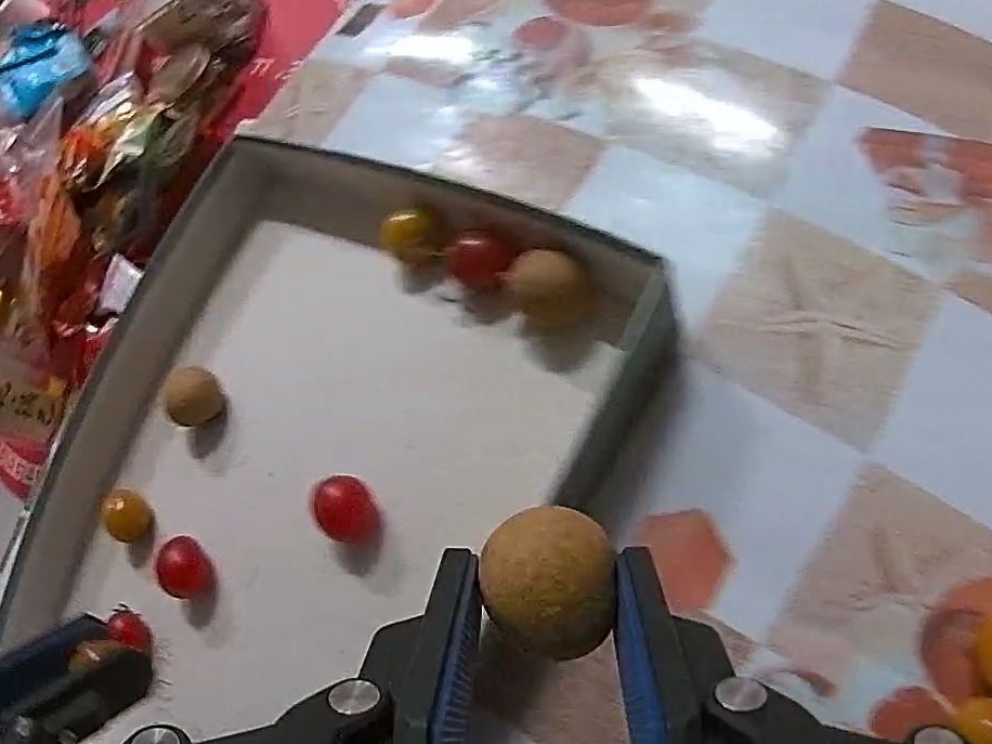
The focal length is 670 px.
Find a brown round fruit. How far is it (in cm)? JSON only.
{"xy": [547, 595], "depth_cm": 10.8}
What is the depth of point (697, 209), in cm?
22.0
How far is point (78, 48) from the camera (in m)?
0.616
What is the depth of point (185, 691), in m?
0.218
